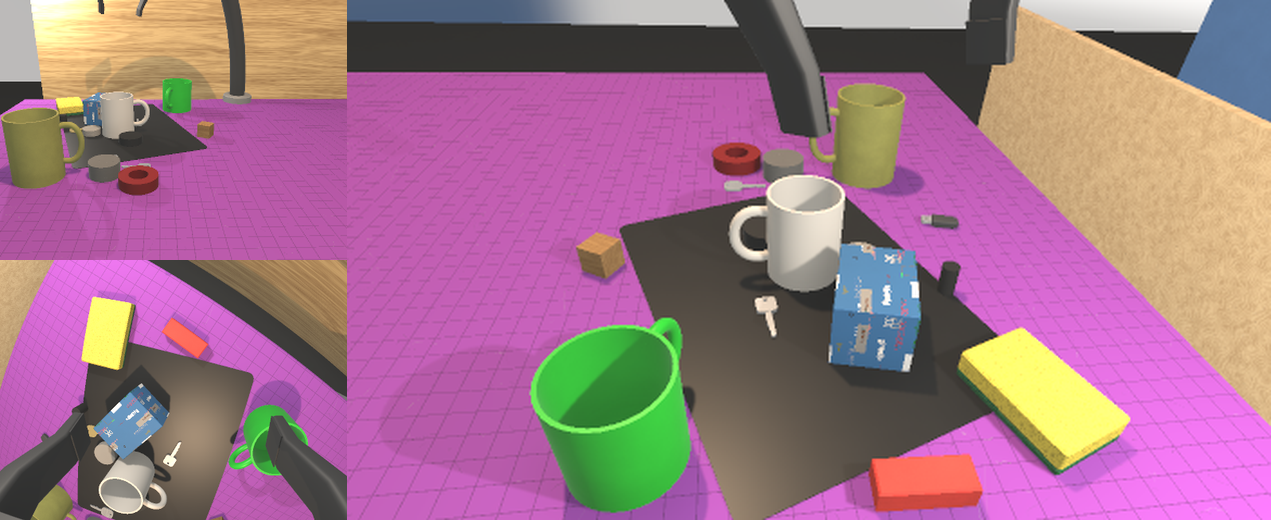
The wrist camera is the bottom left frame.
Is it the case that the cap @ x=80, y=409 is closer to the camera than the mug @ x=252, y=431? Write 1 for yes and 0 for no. 0
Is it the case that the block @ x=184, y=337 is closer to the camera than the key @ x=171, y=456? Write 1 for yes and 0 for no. 1
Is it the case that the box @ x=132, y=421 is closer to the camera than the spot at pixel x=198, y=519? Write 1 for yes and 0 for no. 1
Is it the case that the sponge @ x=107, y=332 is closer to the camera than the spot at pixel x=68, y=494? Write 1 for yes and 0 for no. 1
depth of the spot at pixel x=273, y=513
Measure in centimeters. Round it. ~43cm
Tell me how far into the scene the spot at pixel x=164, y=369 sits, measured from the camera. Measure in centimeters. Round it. ~39cm
